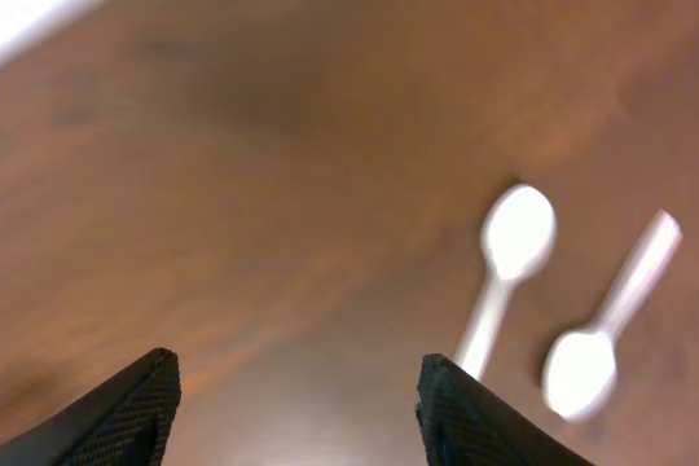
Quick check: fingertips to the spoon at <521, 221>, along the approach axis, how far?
21.9 cm

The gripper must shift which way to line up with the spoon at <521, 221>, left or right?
right

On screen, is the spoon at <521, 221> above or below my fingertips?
above

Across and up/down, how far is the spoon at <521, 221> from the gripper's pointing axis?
right 16.8 cm; down 5.3 cm

